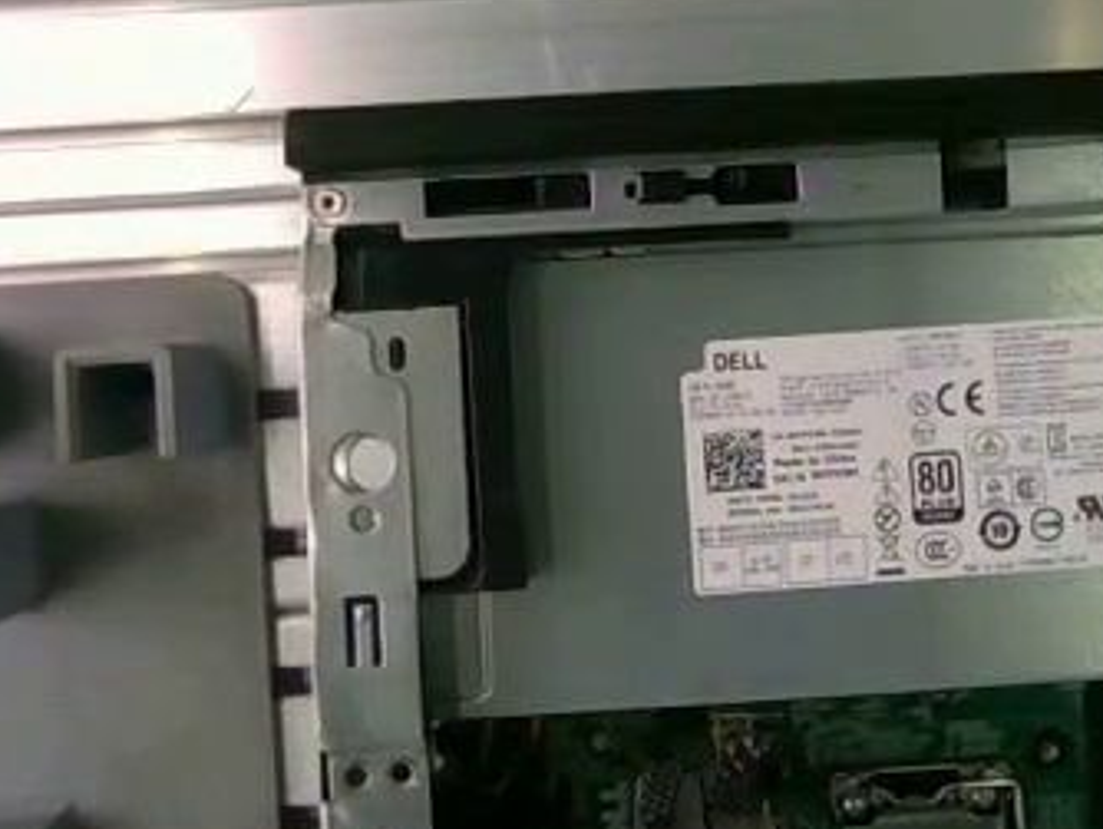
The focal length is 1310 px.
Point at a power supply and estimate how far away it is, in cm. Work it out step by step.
Location: (860, 493)
Edge pixels: (811, 225), (837, 690)
Size in the image = sqrt((837 - 811)**2 + (690 - 225)**2) = 466 px
Actual size ~ 7.8 cm
Distance from the camera = focal length * actual size / size in the image = 1310 * 7.8 / 466 = 21.9 cm
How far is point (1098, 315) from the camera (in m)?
0.221
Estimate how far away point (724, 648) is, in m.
0.219
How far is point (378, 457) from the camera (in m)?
0.206
